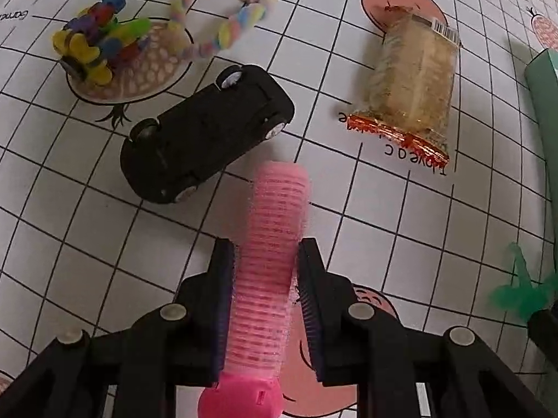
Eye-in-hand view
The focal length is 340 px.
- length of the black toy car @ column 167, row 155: 7 centimetres
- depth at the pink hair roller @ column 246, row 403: 9 centimetres
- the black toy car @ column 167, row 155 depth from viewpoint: 13 centimetres
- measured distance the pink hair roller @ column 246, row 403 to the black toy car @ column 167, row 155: 10 centimetres
